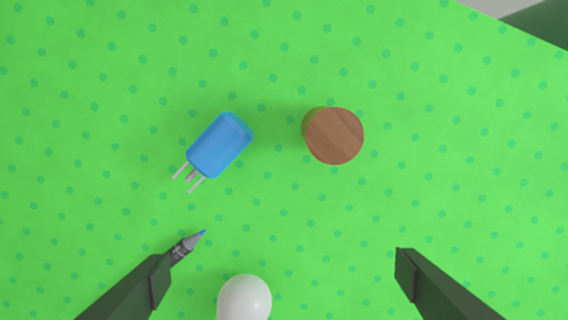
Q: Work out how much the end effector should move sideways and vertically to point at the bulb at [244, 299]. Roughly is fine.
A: Left by 2 cm, down by 6 cm.
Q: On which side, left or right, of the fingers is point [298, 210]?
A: Right.
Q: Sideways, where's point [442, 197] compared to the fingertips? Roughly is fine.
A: Right by 11 cm.
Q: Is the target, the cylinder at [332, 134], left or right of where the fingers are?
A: Right.
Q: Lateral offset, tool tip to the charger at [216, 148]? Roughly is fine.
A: Left by 4 cm.
